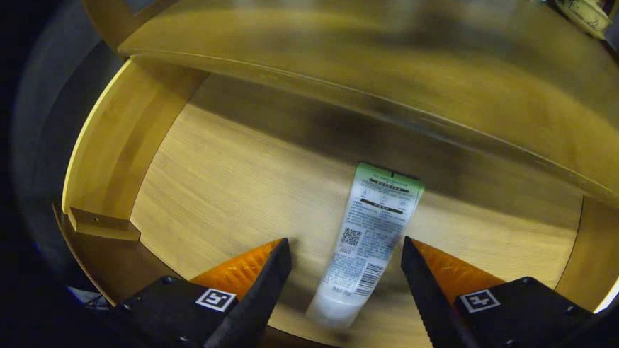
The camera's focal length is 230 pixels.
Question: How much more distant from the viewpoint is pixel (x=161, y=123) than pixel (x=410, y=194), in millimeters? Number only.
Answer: 46

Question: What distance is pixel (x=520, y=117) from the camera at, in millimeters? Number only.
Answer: 65

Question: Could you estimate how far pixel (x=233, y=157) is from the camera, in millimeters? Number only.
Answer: 203

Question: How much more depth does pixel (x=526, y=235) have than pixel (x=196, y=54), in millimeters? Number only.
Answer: 29

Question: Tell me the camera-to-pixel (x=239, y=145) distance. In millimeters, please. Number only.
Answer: 205

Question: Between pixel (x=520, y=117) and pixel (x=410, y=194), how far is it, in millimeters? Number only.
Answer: 106

